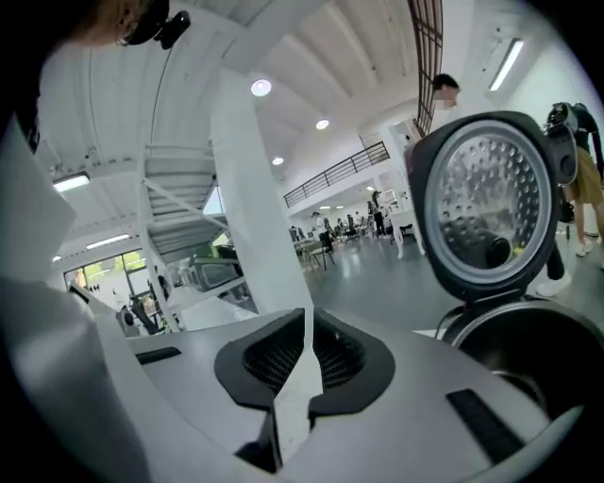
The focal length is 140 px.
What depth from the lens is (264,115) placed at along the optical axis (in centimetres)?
399.6

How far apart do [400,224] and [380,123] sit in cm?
501.8

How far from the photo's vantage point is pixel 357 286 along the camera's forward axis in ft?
6.65

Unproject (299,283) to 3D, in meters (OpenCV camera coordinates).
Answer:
(-0.054, 0.250, 0.801)

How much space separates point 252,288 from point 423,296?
162.9cm

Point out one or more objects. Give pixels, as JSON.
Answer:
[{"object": "perforated lid", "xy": [485, 203]}]

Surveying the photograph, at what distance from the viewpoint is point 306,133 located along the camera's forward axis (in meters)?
5.77

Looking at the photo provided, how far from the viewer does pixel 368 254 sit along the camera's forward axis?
127.86 inches

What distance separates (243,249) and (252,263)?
0.09m

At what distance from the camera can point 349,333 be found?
69 millimetres

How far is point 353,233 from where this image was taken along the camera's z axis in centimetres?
557.3

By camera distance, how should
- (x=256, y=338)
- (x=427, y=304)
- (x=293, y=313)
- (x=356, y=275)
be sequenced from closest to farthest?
1. (x=256, y=338)
2. (x=293, y=313)
3. (x=427, y=304)
4. (x=356, y=275)

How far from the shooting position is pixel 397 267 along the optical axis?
81.52 inches

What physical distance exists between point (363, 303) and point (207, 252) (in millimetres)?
1659

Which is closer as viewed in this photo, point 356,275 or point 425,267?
point 425,267

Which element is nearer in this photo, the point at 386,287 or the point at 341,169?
the point at 386,287

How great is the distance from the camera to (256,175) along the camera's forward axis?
2.365ft

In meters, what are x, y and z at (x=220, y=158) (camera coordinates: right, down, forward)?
(-0.522, -0.485, 0.690)
